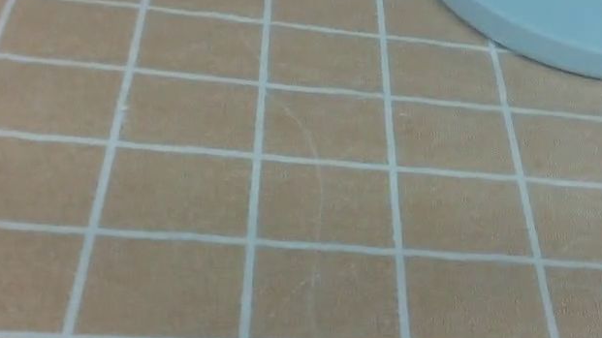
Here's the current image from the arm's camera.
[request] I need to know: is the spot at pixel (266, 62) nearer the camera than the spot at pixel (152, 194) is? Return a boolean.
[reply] False
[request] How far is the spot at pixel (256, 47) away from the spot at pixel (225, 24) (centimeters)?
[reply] Approximately 1.8 cm
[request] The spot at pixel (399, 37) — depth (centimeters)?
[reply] Approximately 37.4 cm
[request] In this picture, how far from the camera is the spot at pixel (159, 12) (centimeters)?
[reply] Approximately 36.6 cm
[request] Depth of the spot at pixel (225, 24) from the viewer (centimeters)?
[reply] Approximately 36.5 cm
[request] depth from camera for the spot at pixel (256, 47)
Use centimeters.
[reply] Approximately 35.7 cm
